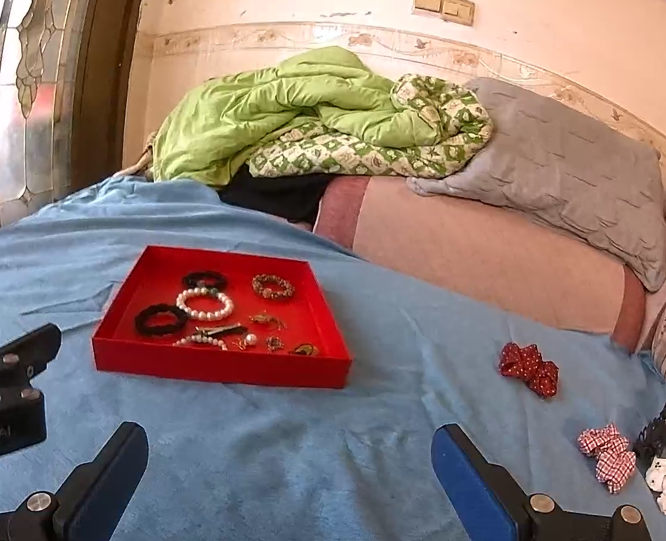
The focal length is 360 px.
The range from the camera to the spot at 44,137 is 82.0 cm.
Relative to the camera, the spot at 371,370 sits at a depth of 37.6 cm.
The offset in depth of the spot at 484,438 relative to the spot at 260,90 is -47.8 cm.
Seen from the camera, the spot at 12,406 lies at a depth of 7.0 cm.
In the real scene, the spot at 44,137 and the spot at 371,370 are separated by 118.6 cm, point to point.
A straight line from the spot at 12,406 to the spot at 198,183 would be 78.7 cm long.
